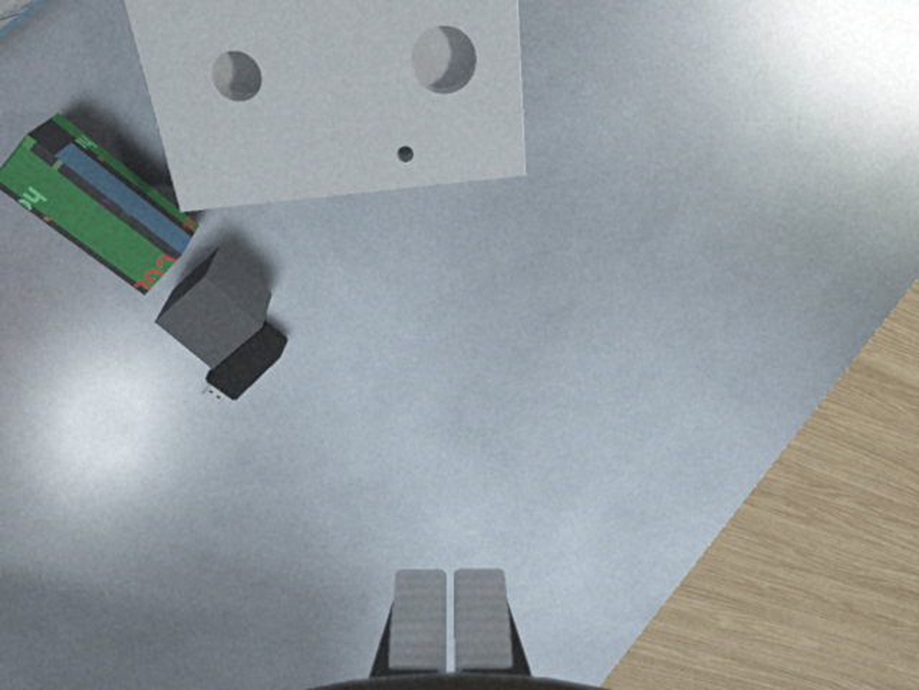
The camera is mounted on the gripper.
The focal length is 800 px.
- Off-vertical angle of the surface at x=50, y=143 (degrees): 1 degree
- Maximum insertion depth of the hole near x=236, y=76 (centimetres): 1 centimeter
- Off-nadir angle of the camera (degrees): 30 degrees
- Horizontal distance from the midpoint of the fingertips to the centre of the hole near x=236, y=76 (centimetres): 7 centimeters
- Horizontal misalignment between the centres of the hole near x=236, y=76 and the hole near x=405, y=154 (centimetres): 5 centimeters
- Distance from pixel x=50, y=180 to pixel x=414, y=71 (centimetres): 11 centimeters
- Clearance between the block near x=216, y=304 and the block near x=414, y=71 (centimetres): 2 centimeters
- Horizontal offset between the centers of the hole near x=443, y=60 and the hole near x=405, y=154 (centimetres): 3 centimeters
